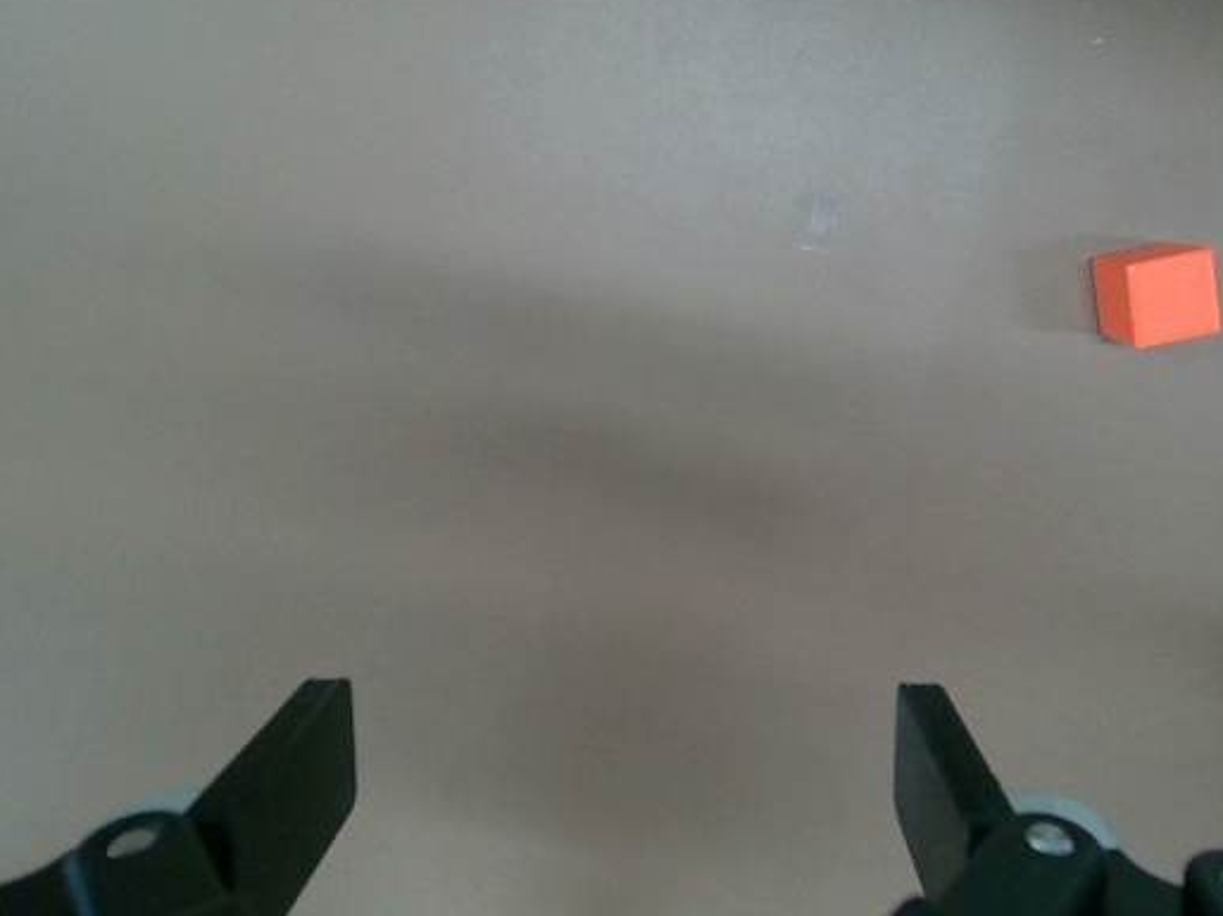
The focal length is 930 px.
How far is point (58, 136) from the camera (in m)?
0.545
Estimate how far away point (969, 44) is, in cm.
53.0
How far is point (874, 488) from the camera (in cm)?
58.1
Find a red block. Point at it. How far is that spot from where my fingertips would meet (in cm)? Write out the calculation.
Where the fingertips would meet: pixel (627, 704), depth ≈ 16.4 cm
Red block: pixel (1157, 291), depth ≈ 51.0 cm
Forward = object depth - fingertip depth = 51.0 - 16.4 = 34.6 cm
Right of the fingertips ≈ 27.3 cm
Down from the fingertips ≈ -9.8 cm
Total distance = √(forward² + right² + down²) = √(34.6² + 27.3² + (-9.8)²) = 45.1 cm
